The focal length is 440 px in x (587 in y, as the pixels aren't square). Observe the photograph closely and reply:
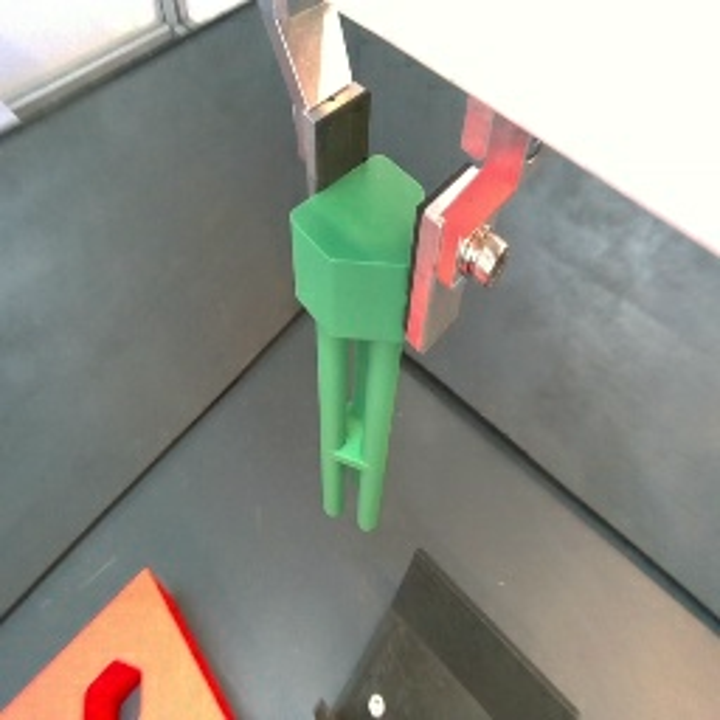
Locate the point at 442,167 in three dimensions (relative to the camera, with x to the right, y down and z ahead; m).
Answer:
(0.084, -0.135, 0.405)

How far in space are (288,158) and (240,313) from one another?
0.127m

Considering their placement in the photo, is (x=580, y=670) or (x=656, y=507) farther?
(x=656, y=507)

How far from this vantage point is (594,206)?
0.349m

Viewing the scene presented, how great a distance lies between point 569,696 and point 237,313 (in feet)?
1.135

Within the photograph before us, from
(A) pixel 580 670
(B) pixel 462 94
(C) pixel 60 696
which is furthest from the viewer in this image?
(B) pixel 462 94

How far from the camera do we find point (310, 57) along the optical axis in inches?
4.98

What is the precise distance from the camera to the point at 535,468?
376 millimetres

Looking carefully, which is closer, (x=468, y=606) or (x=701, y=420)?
(x=468, y=606)

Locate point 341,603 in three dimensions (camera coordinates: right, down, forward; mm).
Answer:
(-7, 134, 326)

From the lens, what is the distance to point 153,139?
1.200ft

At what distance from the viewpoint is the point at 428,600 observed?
303 millimetres

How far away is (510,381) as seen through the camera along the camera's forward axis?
37.8cm

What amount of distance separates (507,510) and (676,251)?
19.3 centimetres

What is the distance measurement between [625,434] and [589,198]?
0.470 ft

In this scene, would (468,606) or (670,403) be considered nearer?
(468,606)

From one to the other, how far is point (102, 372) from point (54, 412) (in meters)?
0.039

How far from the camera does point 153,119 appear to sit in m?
0.366

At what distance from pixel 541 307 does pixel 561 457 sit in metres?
0.094

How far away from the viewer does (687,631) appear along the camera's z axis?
316mm

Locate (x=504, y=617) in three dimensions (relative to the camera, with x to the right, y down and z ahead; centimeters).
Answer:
(11.2, 14.0, 32.1)

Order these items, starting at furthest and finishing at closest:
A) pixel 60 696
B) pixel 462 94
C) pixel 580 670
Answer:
pixel 462 94, pixel 580 670, pixel 60 696

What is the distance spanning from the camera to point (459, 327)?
1.309ft
